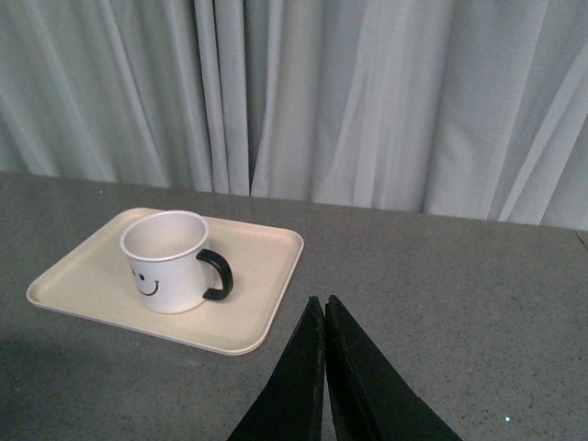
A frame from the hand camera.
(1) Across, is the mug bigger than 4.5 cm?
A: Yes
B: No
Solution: A
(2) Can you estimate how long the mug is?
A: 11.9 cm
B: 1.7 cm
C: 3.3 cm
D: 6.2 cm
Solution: A
